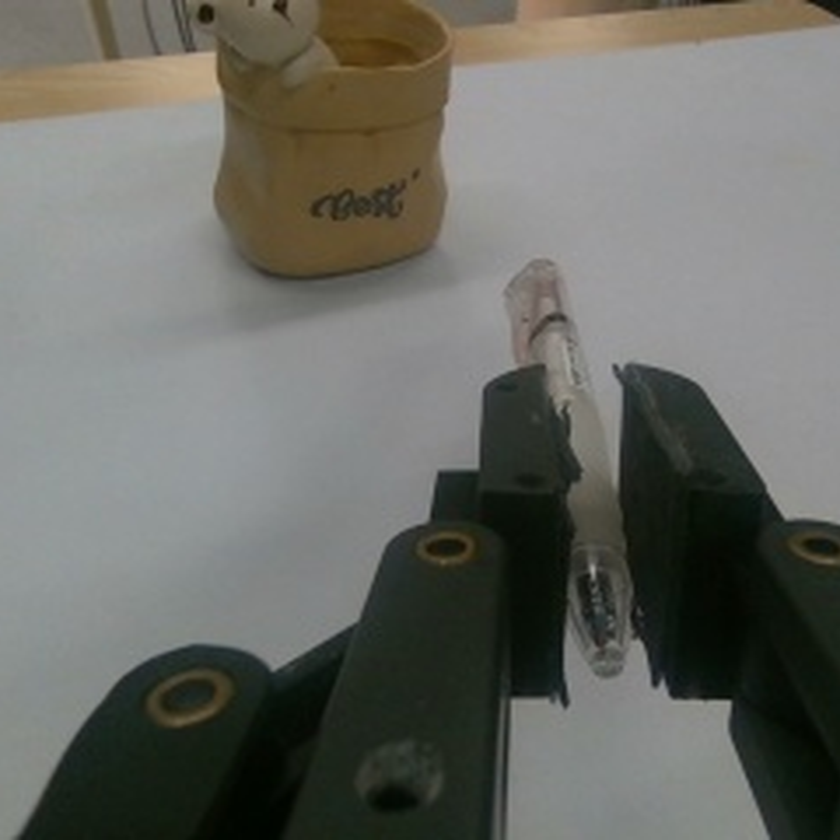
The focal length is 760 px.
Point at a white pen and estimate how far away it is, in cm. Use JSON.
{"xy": [603, 533], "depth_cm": 9.6}
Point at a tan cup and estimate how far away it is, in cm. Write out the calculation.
Location: (330, 187)
Opposite edges: (227, 135), (440, 140)
Size in the image = sqrt((440 - 227)**2 + (140 - 135)**2) = 213 px
Physical size ~ 7.0 cm
Depth = focal length * physical size / size in the image = 760 * 7.0 / 213 = 25.0 cm
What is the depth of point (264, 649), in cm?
18.2
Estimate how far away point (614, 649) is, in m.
0.09
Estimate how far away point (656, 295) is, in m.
0.30
